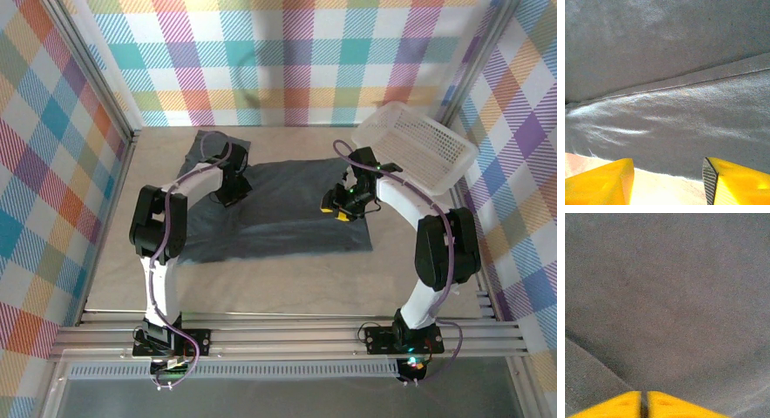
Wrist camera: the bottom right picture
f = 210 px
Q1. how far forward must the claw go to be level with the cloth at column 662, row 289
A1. The cloth at column 662, row 289 lies ahead of the gripper tips, along the gripper axis, by 3.3 centimeters.

